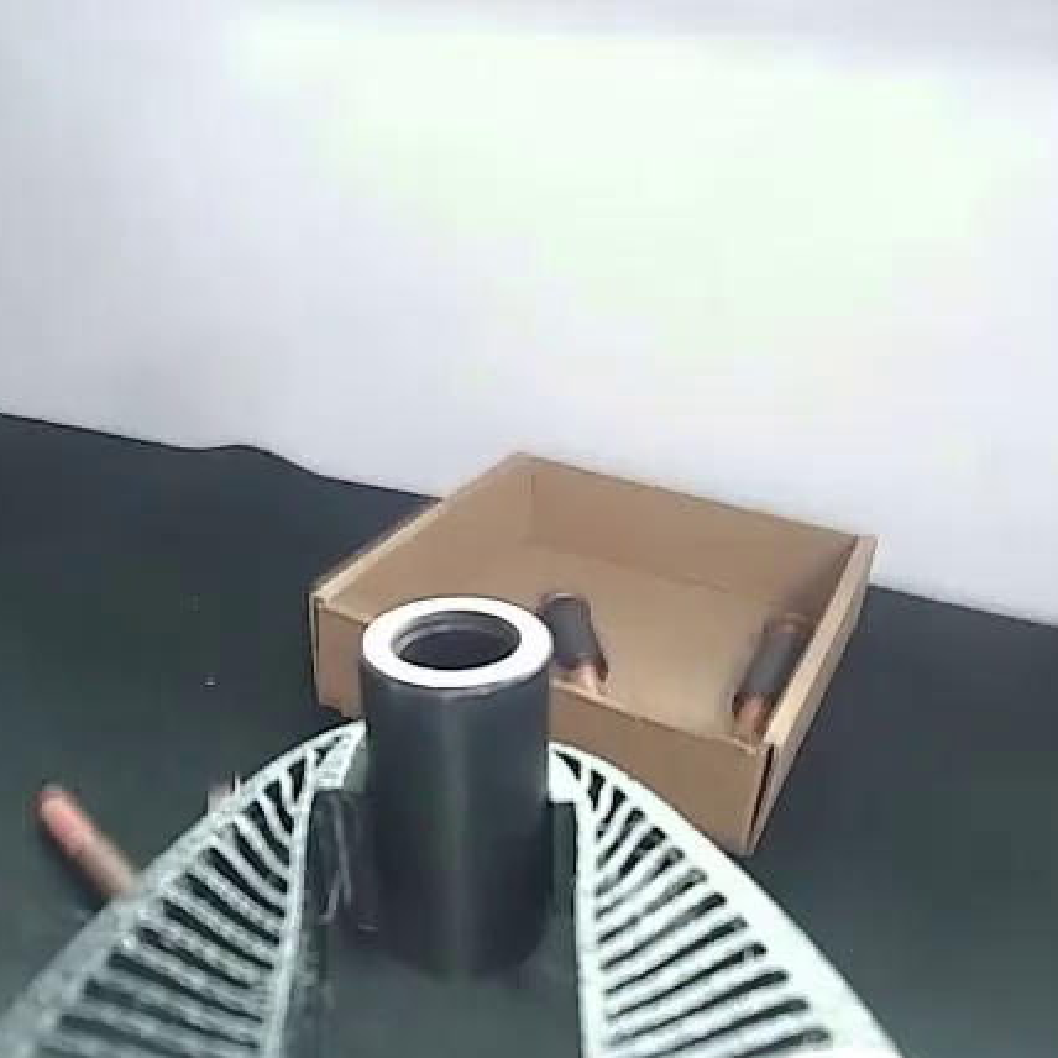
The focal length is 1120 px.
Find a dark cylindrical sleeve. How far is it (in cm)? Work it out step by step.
Pixel: (456, 742)
Endpoints: (441, 974), (464, 597)
Apparent size = √((464 - 441)² + (974 - 597)²) = 378 px
True size ≈ 4.2 cm
Distance = focal length × true size / apparent size = 1120 × 4.2 / 378 = 12.4 cm
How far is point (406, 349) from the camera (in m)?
0.518
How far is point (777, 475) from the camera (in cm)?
48.2
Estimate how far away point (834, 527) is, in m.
0.459
